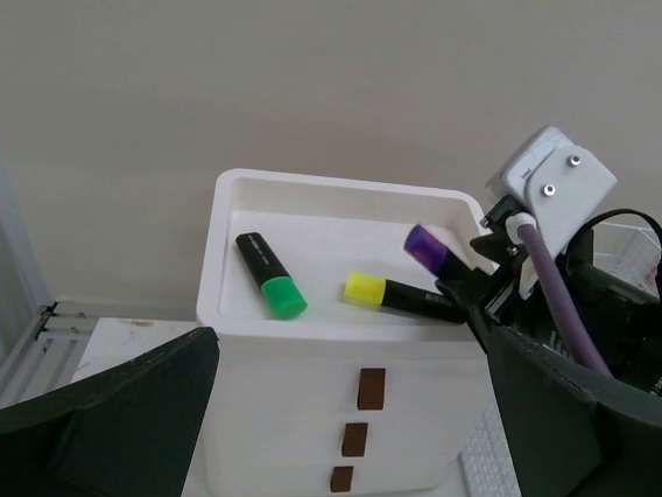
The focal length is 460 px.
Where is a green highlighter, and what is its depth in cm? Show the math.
Position in the image: (279, 291)
Edges: (257, 282), (283, 266)
Apparent size = √((283 − 257)² + (282 − 266)²) = 31 px
Actual size ≈ 2.5 cm
Depth = focal length × actual size ÷ apparent size = 460 × 2.5 ÷ 31 = 37.1 cm
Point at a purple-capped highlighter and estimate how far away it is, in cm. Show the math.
Position in the image: (424, 247)
Edges: (425, 268), (444, 245)
Apparent size = √((444 − 425)² + (268 − 245)²) = 30 px
Actual size ≈ 2.2 cm
Depth = focal length × actual size ÷ apparent size = 460 × 2.2 ÷ 30 = 33.7 cm
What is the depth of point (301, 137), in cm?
53.3
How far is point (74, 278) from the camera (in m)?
0.632
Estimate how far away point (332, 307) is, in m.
0.372
